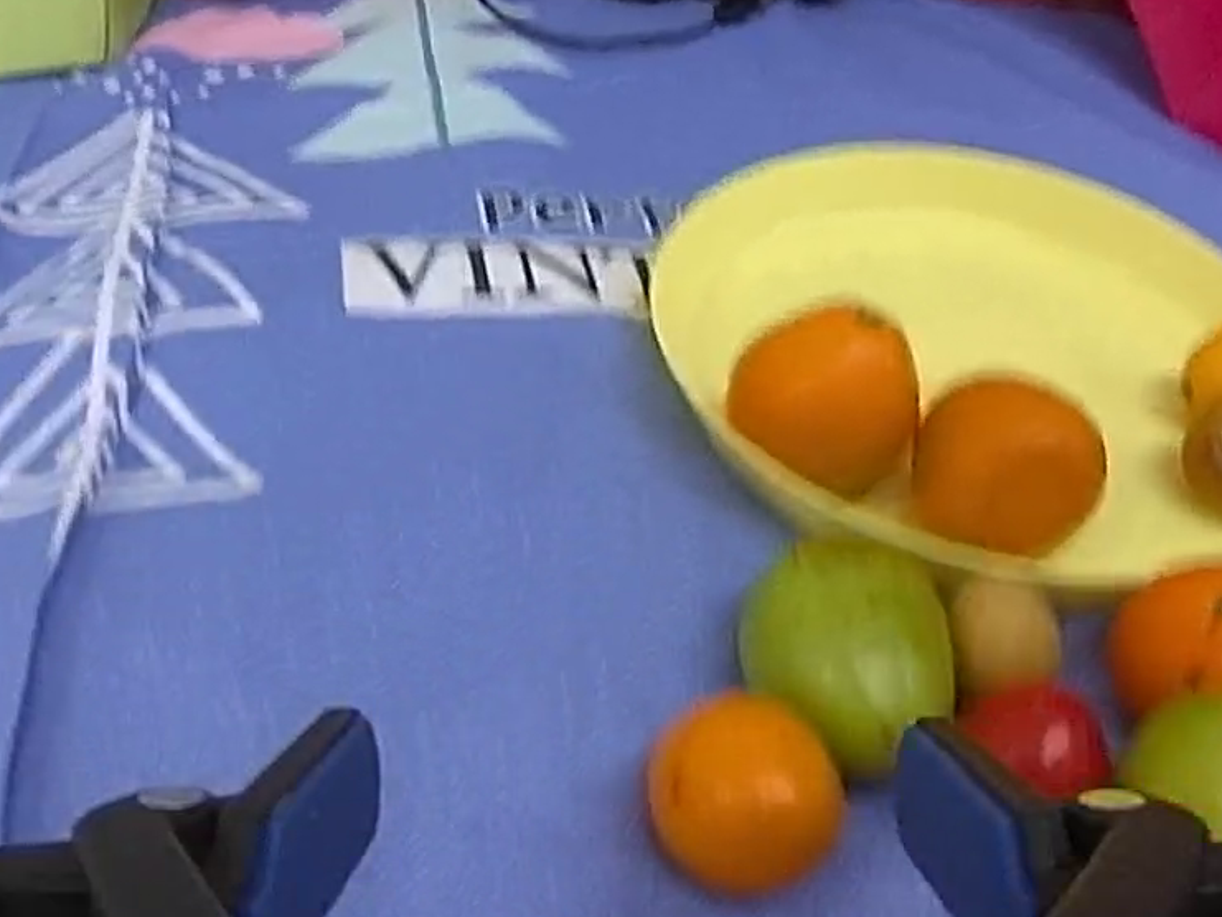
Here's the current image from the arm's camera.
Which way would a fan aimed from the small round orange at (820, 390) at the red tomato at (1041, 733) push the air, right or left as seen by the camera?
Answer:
right
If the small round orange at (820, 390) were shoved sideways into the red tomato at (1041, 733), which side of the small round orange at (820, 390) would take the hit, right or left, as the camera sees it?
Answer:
right
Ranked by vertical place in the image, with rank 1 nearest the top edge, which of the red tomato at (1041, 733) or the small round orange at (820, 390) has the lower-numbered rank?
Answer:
the small round orange
